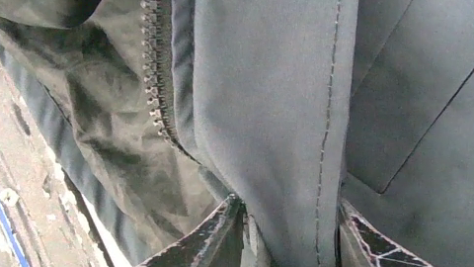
- end effector to the zipper at <156, 5> axial (cm): 2.6
- the zipper at <156, 5> side relative to gripper (left/right): left
